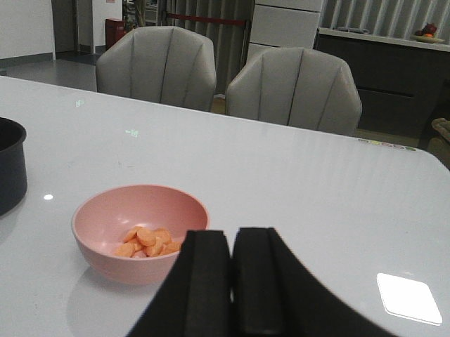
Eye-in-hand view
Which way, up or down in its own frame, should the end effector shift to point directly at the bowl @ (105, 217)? down
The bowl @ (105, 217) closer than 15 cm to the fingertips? no
